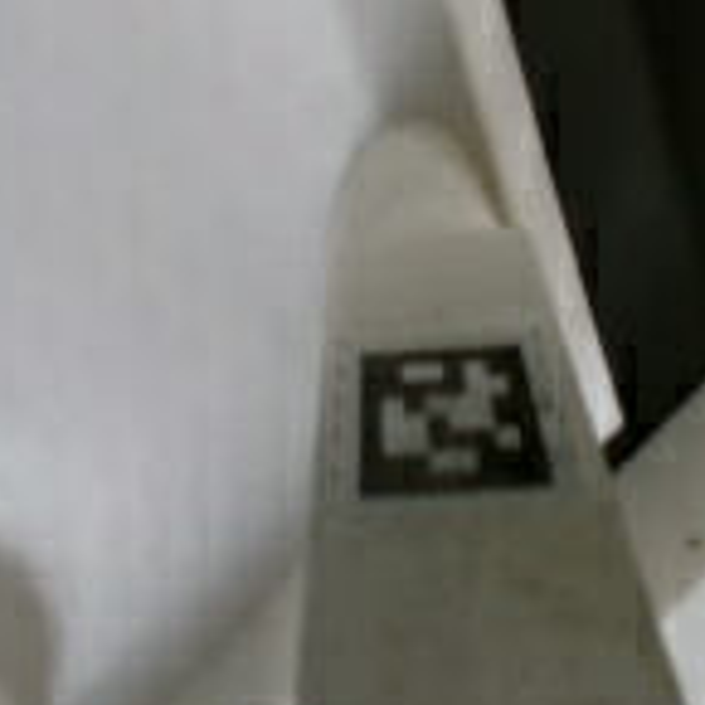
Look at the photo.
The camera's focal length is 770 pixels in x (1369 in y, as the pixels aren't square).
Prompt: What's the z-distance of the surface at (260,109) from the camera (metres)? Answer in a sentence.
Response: The camera is separated from the surface at (260,109) by 0.14 m.

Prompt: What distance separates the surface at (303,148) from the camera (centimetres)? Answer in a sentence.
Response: From the viewpoint of this photo, the surface at (303,148) is 14 cm away.

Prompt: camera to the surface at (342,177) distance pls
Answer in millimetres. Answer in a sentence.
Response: Along the camera's viewing axis, the surface at (342,177) is 146 mm out.

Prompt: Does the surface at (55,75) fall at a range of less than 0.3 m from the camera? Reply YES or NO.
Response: YES.

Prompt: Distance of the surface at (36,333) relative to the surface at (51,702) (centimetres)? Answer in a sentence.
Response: The estimated distance from the surface at (36,333) to the surface at (51,702) is 5 cm.

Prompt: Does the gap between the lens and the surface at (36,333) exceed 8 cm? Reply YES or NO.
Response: YES.

